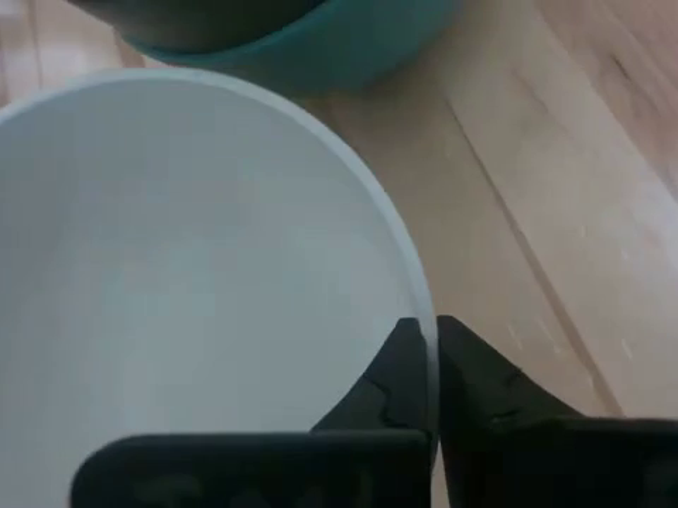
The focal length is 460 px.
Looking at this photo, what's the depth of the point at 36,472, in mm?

Close to 140 mm.

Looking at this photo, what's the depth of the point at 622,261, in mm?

Close to 134 mm.

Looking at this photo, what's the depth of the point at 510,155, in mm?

Close to 157 mm.

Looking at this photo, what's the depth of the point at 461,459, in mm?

Close to 73 mm.

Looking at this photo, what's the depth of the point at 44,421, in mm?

Close to 144 mm.

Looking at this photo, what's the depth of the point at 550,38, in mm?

Close to 158 mm.

